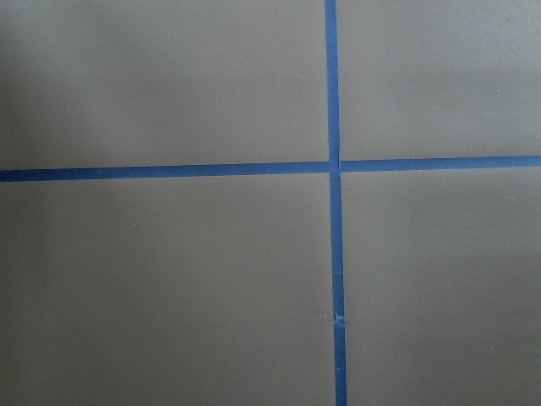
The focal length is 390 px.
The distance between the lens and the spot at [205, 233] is 13 inches.
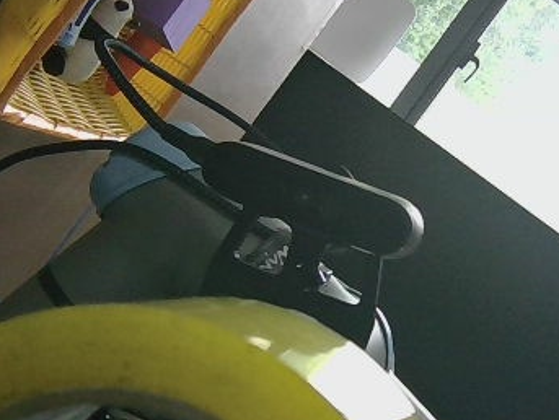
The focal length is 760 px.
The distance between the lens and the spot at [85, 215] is 40 inches.
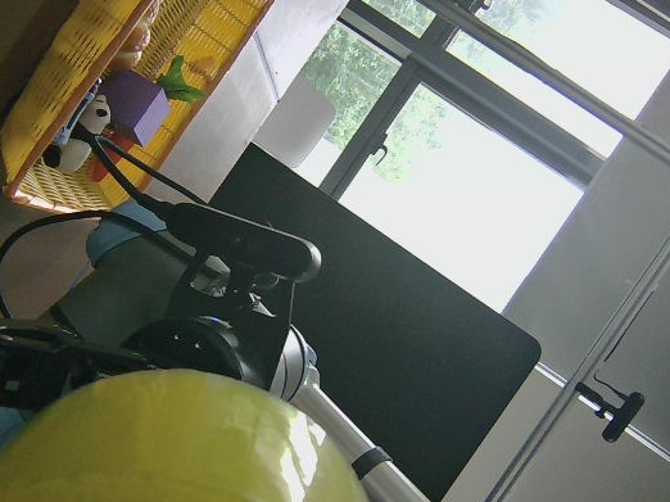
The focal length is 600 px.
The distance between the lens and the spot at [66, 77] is 22 inches.
